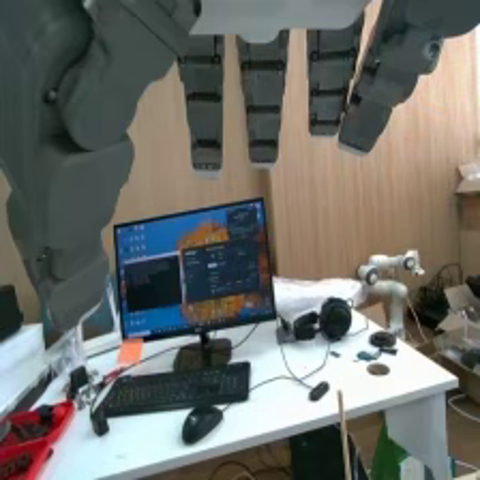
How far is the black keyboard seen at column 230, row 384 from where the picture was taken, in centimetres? From the lens, the black keyboard seen at column 230, row 384 is about 84.4 cm away.
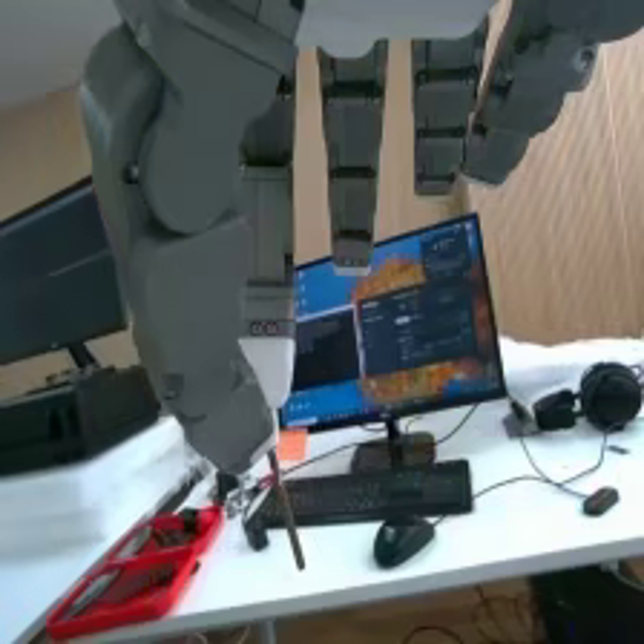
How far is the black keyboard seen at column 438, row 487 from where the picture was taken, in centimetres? From the lens, the black keyboard seen at column 438, row 487 is about 74.7 cm away.
